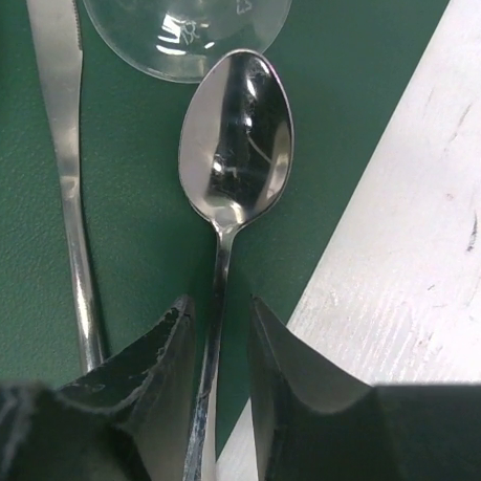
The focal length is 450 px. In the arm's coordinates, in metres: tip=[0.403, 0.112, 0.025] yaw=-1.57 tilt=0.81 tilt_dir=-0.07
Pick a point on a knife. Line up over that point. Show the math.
Knife: at (55, 31)
Spot straight below the gripper: (213, 298)
Offset right in the picture ~ -0.050 m
Offset up in the picture ~ 0.087 m
Picture right, in the arm's axes = (cos(yaw), sin(yaw)) = (cos(-1.57), sin(-1.57)) = (0.001, -1.000)
Picture up, in the arm's axes = (-sin(yaw), cos(yaw)) = (1.000, 0.001)
Move = offset right * picture right + offset up * picture up = -0.050 * (0.001, -1.000) + 0.087 * (1.000, 0.001) = (0.087, 0.050) m
Target = tip + move = (0.403, 0.112) + (0.087, 0.050) = (0.490, 0.162) m
Distance to move = sqrt(0.087**2 + 0.050**2) = 0.100 m
Lined up before the move (within 0.02 m)? 0.100 >= 0.02, so no
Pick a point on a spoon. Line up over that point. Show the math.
Spoon: at (237, 136)
Spot straight below the gripper: (213, 298)
Offset right in the picture ~ 0.007 m
Offset up in the picture ~ 0.052 m
Picture right, in the arm's axes = (cos(yaw), sin(yaw)) = (cos(-1.57), sin(-1.57)) = (0.001, -1.000)
Picture up, in the arm's axes = (-sin(yaw), cos(yaw)) = (1.000, 0.001)
Move = offset right * picture right + offset up * picture up = 0.007 * (0.001, -1.000) + 0.052 * (1.000, 0.001) = (0.052, -0.007) m
Target = tip + move = (0.403, 0.112) + (0.052, -0.007) = (0.455, 0.105) m
Distance to move = sqrt(0.052**2 + (-0.007)**2) = 0.052 m
Lined up before the move (within 0.02 m)? 0.052 >= 0.02, so no
